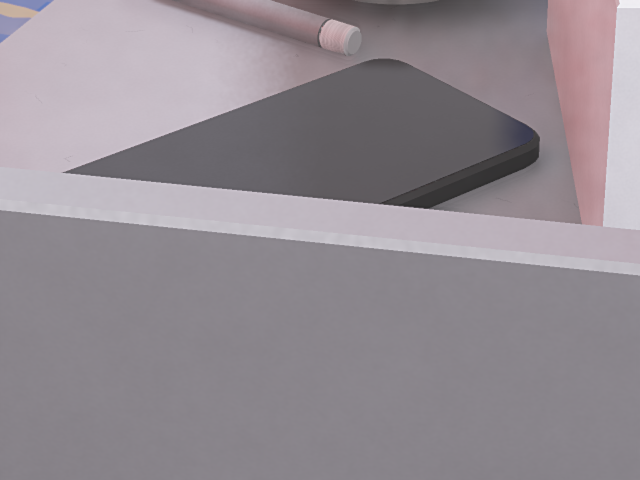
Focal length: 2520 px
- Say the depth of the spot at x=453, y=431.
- 13.2 inches
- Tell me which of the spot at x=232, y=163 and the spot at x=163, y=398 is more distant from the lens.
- the spot at x=232, y=163
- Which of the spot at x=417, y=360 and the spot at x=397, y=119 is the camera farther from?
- the spot at x=397, y=119
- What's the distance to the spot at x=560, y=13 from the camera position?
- 31.3 inches
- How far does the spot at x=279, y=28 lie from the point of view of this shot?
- 32.9 inches
